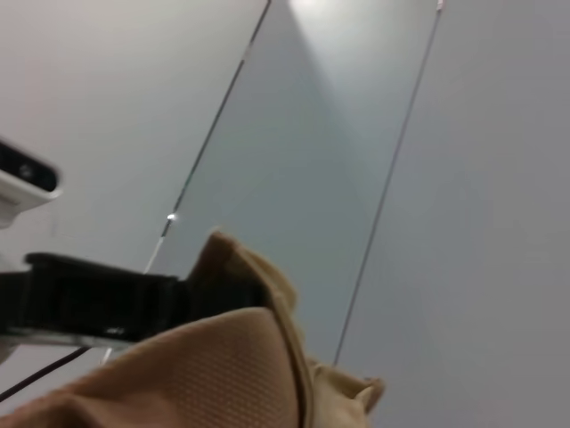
Question: Tell me how far into the scene the spot at pixel 438,285 sits, measured from the camera. (in cm) Answer in a sentence.
Answer: The depth at the spot at pixel 438,285 is 57.3 centimeters.

Question: Tell me how far into the scene the spot at pixel 534,40 sits, measured from the camera. (in cm) Answer in a sentence.
Answer: The depth at the spot at pixel 534,40 is 64.9 centimeters.

Question: Tell me how far into the scene the spot at pixel 337,338 sits, measured from the camera. (in cm) Answer in a sentence.
Answer: The depth at the spot at pixel 337,338 is 61.9 centimeters.

Question: Tell me how far into the scene the spot at pixel 466,310 sits, measured from the camera. (in cm) Answer in a sentence.
Answer: The depth at the spot at pixel 466,310 is 54.2 centimeters.

Question: Tell me how far into the scene the spot at pixel 471,283 sits, measured from the camera. (in cm) Answer in a sentence.
Answer: The depth at the spot at pixel 471,283 is 55.3 centimeters.

Question: Tell me how far into the scene the spot at pixel 388,251 sits, measured from the camera. (in cm) Answer in a sentence.
Answer: The depth at the spot at pixel 388,251 is 63.4 centimeters.

Question: How far is the spot at pixel 466,310 located from the spot at pixel 337,338? (in cm) Answer in a sentence.
Answer: distance from the spot at pixel 466,310 to the spot at pixel 337,338 is roughly 15.2 centimeters

Question: The spot at pixel 89,230 is how far from the camera? (in cm) Answer in a sentence.
Answer: The spot at pixel 89,230 is at a depth of 84.7 centimeters.

